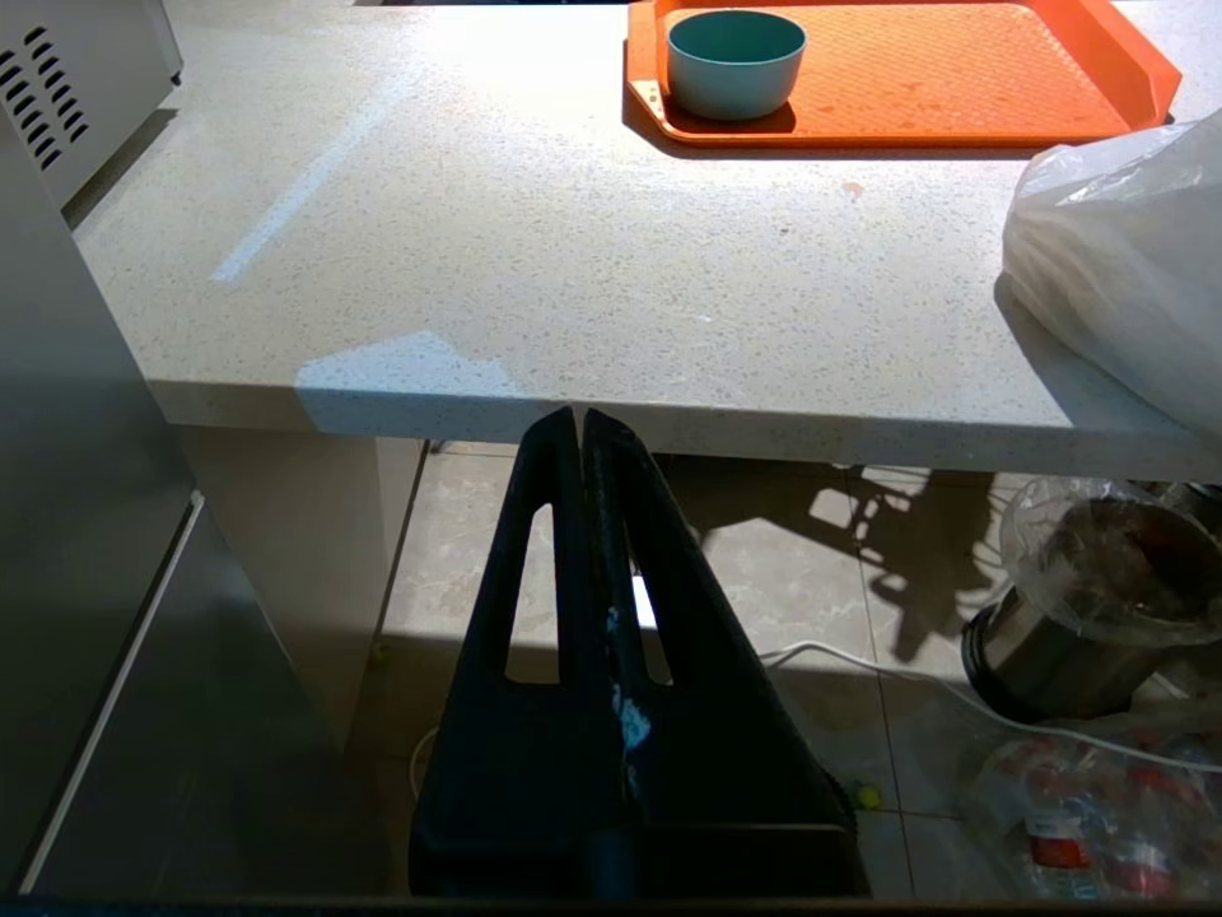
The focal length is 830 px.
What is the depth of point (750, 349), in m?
0.491
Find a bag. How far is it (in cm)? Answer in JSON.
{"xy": [1165, 214], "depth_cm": 39.3}
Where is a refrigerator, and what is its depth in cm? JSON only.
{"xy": [5, 717], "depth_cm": 32.4}
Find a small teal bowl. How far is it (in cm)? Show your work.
Location: (736, 46)
Opposite edges: (667, 64), (800, 64)
Span in the image = 800 - 667 = 133 px
Actual span ≈ 10.0 cm
Distance from the camera = focal length × actual span / span in the image = 830 × 10.0 / 133 = 62.4 cm
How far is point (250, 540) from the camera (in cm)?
73.3
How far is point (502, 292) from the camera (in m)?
0.537
